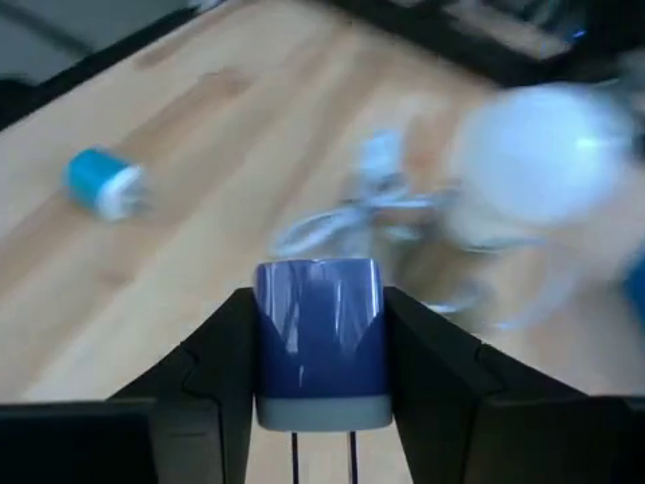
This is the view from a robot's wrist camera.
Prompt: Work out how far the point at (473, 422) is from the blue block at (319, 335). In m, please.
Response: About 0.034 m

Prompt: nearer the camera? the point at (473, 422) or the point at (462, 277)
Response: The point at (473, 422)

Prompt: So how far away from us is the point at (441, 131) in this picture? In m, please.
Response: About 0.401 m

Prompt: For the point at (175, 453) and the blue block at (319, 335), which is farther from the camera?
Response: The blue block at (319, 335)

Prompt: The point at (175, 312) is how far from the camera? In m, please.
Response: About 0.232 m

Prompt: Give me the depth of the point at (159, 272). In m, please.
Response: About 0.243 m

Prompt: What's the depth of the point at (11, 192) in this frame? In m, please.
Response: About 0.244 m

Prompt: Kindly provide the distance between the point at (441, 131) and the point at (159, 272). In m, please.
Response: About 0.280 m

